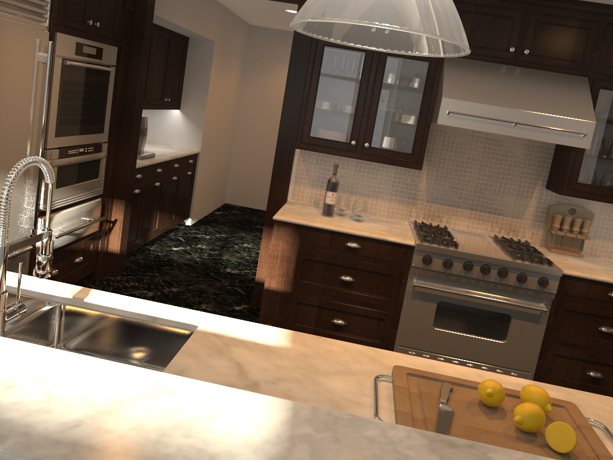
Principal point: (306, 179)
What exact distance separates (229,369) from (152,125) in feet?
16.8

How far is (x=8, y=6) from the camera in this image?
2754 mm

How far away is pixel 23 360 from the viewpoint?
1.05m

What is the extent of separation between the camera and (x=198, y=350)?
5.14 ft

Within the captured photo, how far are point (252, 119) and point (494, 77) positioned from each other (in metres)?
4.66

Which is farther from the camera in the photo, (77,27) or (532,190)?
(532,190)

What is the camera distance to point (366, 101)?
11.9 ft

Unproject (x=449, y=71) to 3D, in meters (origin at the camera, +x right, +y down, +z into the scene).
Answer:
(0.93, -0.70, 3.44)

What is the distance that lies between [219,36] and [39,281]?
4.71 meters

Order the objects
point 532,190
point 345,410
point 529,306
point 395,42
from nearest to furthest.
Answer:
1. point 395,42
2. point 345,410
3. point 529,306
4. point 532,190

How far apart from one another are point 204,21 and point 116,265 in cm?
268

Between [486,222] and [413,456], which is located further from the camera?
[486,222]

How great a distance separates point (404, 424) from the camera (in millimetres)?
1326

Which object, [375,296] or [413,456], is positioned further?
[375,296]

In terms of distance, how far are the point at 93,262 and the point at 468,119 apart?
2.98m

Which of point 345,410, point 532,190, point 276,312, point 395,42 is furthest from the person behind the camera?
point 532,190

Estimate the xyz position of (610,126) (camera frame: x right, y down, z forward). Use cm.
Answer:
(200, -35, 348)

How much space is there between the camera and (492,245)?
3.66 metres

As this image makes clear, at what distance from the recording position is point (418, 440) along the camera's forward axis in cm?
100

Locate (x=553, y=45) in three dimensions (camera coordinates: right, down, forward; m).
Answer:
(1.61, -0.88, 3.46)

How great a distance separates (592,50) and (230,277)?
3375mm

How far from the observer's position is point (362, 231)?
136 inches

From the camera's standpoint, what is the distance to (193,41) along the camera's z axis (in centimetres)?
602
